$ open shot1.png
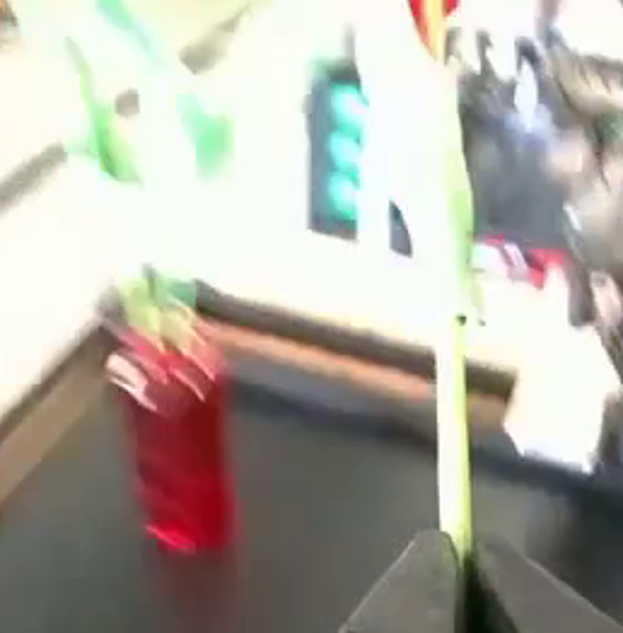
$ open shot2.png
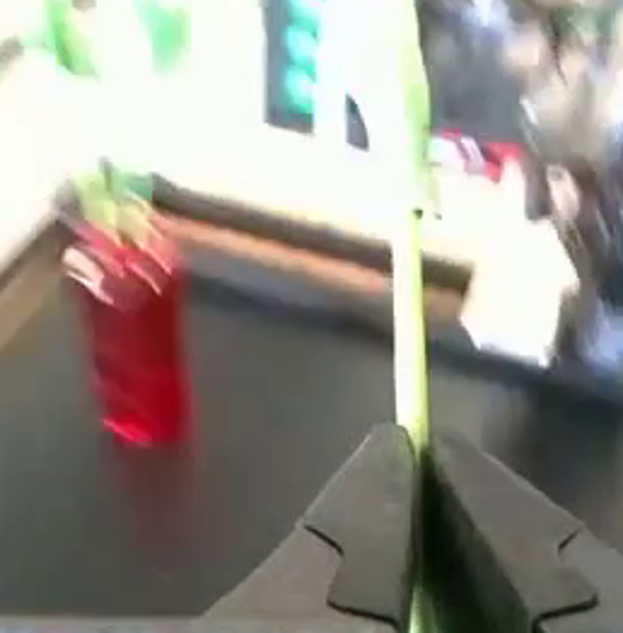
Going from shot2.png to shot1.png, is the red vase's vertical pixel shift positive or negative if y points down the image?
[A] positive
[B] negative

A

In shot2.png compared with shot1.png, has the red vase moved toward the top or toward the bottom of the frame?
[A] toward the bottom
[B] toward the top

B

